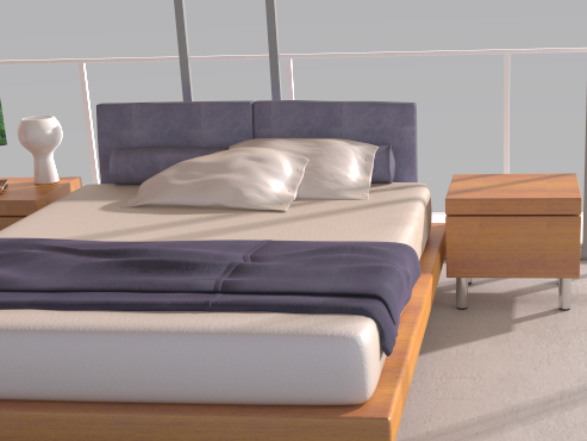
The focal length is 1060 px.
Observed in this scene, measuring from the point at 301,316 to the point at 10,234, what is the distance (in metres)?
1.80

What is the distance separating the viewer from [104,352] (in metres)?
3.38

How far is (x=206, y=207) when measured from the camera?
4953 millimetres

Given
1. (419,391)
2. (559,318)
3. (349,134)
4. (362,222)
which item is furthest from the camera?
(349,134)

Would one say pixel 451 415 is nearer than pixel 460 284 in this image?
Yes

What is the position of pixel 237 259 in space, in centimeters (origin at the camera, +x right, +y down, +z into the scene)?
(-21, 14, 396)

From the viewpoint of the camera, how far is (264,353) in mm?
3270

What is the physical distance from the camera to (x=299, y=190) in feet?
16.5

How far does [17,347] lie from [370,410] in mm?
1149

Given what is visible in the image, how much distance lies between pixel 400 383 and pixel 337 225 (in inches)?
45.6

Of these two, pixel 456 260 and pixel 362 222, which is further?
pixel 456 260

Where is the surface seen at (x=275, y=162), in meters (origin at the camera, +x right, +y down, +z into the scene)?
(-0.08, -0.27, 5.05)

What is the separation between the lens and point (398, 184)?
5244 mm

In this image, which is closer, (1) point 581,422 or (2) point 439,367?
(1) point 581,422

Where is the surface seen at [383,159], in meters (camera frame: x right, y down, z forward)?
(0.45, -0.30, 5.21)

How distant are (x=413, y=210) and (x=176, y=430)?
5.84 feet

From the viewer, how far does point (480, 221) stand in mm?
4892

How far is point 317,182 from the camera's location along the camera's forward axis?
504 centimetres

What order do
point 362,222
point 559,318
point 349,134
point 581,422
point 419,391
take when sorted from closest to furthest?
point 581,422
point 419,391
point 362,222
point 559,318
point 349,134

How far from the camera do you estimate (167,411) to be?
132 inches

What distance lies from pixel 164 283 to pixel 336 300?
0.63m

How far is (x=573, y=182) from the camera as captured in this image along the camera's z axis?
16.7ft

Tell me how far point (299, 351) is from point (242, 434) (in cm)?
33
